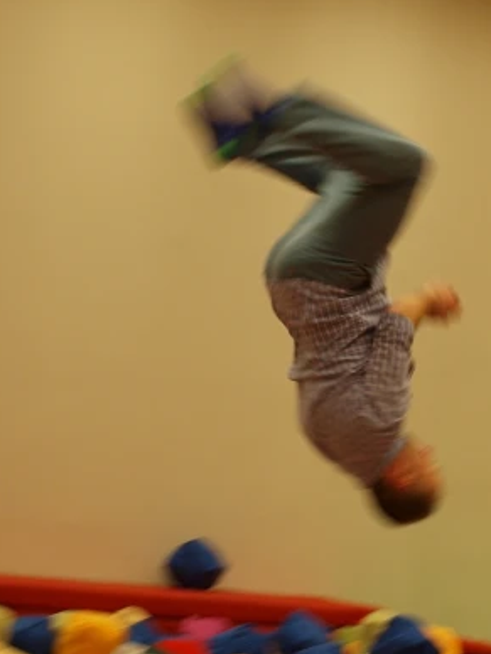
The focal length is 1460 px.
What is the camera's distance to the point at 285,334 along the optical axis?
5273mm

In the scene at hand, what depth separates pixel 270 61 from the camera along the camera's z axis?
536cm

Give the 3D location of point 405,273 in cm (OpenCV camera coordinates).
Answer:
(60, -20, 545)

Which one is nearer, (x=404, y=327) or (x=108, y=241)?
(x=404, y=327)

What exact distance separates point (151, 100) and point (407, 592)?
2.02 meters

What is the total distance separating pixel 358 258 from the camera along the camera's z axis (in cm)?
302

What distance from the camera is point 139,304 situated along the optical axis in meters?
5.10

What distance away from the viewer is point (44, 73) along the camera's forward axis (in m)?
5.05

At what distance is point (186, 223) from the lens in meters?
5.18

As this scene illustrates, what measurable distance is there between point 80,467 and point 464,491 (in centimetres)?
148

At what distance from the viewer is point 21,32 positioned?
5041mm

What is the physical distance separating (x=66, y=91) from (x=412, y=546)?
2.07 m

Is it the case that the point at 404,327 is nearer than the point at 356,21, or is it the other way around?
the point at 404,327

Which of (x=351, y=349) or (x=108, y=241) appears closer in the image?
(x=351, y=349)

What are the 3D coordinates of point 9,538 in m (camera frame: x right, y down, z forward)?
(-0.79, 0.71, 4.90)

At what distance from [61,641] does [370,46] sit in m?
2.64

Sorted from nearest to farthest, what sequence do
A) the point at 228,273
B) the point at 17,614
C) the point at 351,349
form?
1. the point at 351,349
2. the point at 17,614
3. the point at 228,273

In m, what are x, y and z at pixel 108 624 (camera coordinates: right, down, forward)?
(-0.37, 0.81, 3.97)

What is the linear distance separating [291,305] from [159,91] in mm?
2263

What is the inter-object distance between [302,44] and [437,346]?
48.4 inches

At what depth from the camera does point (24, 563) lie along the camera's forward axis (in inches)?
193

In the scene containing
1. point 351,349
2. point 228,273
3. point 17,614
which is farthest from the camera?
point 228,273

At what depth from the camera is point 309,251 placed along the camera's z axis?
3.03m
